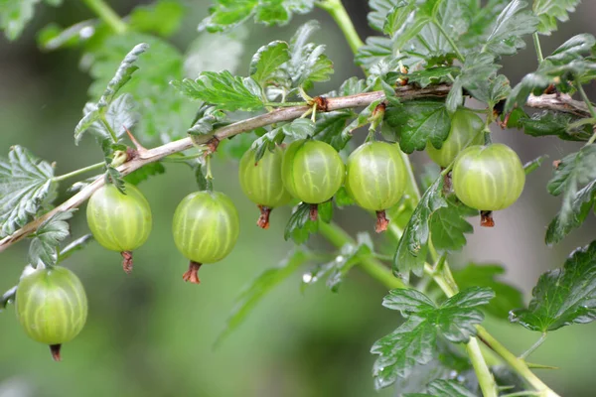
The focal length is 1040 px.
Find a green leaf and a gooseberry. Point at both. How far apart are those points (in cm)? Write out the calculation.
Green leaf: pixel (424, 330), depth ≈ 25.3 cm
Gooseberry: pixel (52, 307), depth ≈ 25.8 cm
Offset in the image plane ≈ 9.2 cm
Depth offset = 25.8 - 25.3 = 0.5 cm
Straight-line distance = √(offset in the image plane² + depth offset²) = √(9.2² + 0.5²) = 9.2 cm
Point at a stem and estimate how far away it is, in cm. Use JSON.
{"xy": [78, 172], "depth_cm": 25.7}
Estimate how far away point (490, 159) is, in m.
0.248
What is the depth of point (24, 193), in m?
0.264
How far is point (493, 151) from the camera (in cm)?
25.0
